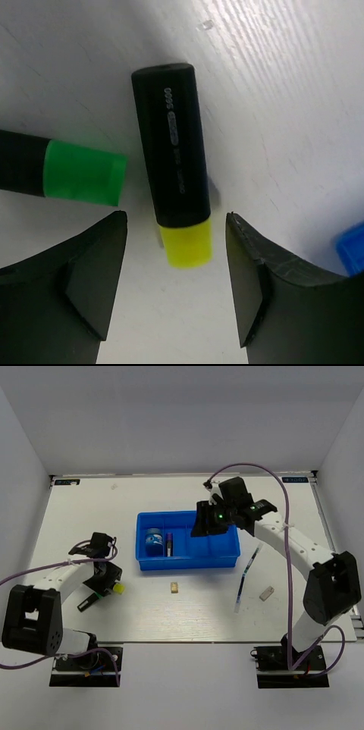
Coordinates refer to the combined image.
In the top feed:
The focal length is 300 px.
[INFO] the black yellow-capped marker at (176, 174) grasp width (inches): 1.0
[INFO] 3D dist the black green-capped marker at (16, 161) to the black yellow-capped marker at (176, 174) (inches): 2.5
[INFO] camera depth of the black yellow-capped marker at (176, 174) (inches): 5.1
